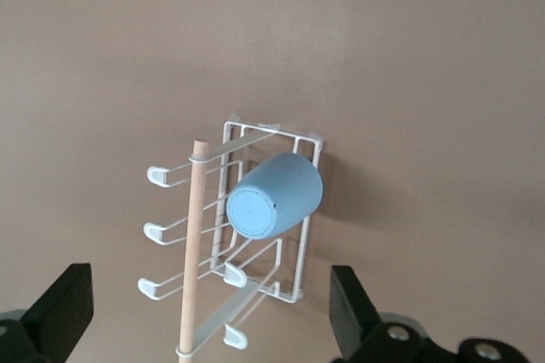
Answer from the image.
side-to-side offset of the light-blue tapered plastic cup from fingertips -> That's 2.0 in right.
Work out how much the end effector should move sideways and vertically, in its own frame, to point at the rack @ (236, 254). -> Go 0.4 in right and 5.8 in down.
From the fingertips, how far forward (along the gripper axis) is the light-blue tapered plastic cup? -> I'd say 8.3 in.
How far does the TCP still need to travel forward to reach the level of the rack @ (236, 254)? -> It's 16.3 in.
